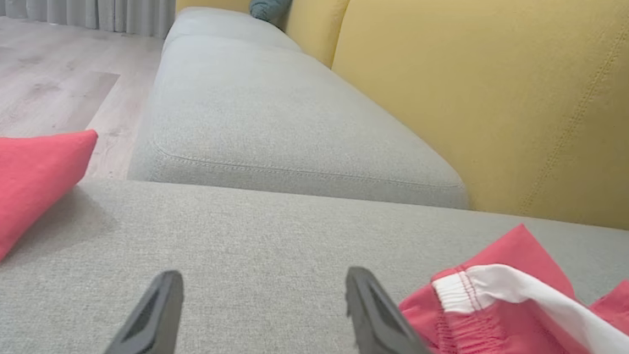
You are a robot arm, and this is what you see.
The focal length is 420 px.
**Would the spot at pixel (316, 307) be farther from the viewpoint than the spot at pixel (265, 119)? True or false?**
False.

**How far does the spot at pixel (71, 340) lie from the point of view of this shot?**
About 7.9 in from the camera.

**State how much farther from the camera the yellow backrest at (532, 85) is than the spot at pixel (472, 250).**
12.7 in more distance.

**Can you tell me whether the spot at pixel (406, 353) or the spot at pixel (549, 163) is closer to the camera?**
The spot at pixel (406, 353) sits closer.

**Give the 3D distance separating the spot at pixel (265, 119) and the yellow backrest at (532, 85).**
They're about 16.8 in apart.

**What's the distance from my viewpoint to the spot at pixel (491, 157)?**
30.5 in or so.

